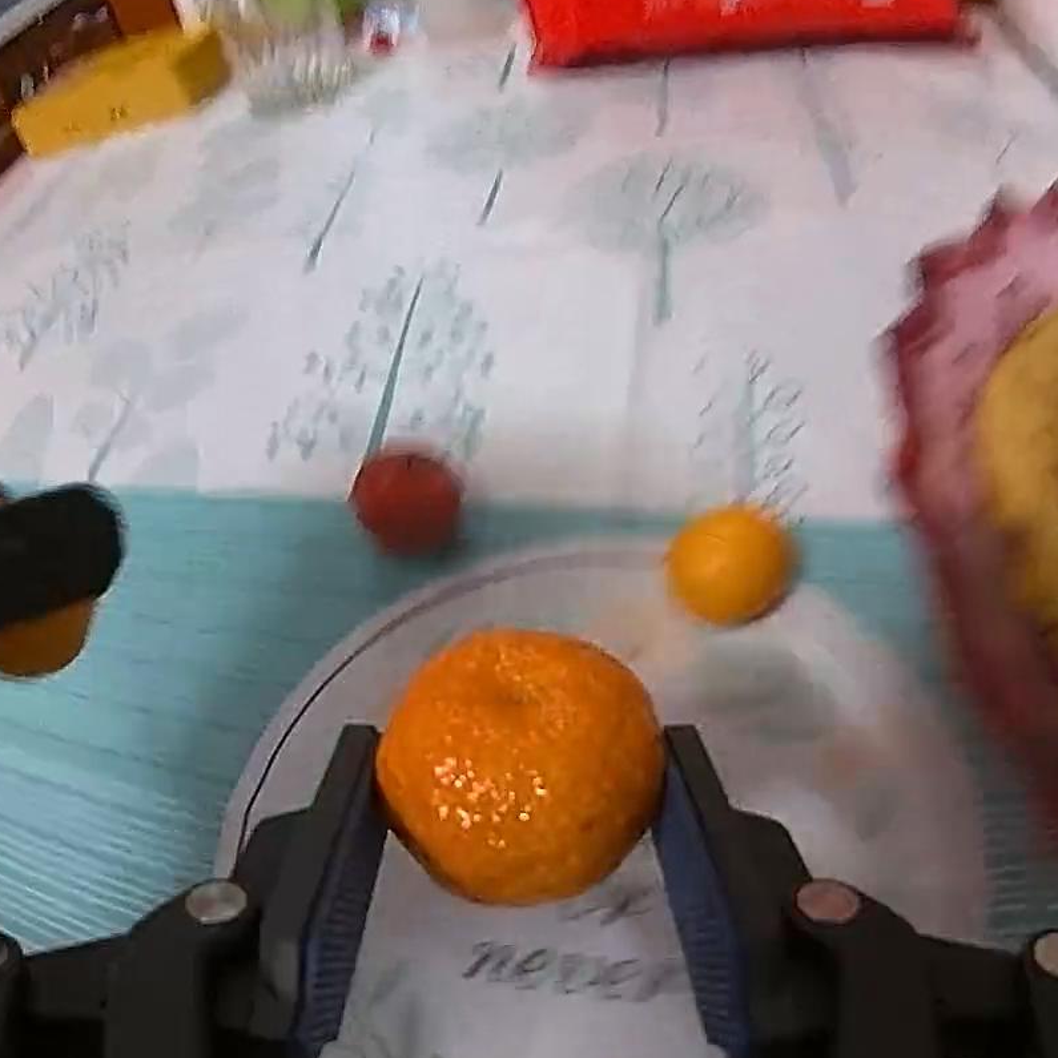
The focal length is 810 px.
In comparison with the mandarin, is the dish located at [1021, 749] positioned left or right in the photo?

Right

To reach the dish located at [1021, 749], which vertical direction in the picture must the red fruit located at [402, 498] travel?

Down

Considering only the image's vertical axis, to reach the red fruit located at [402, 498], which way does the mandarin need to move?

Up

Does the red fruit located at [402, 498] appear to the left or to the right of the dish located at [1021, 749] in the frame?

Left

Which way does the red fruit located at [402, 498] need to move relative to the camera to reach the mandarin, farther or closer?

Closer

